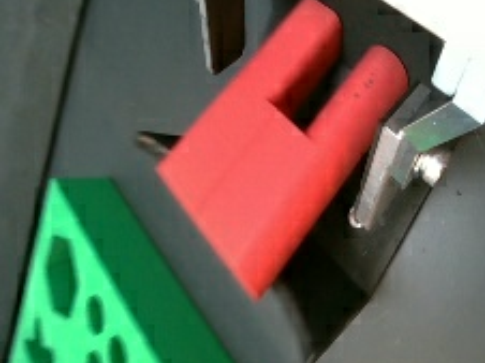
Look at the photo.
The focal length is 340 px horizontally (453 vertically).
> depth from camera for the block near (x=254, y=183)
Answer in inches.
5.4 in
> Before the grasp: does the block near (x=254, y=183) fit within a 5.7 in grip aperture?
Yes
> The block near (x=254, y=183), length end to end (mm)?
101 mm
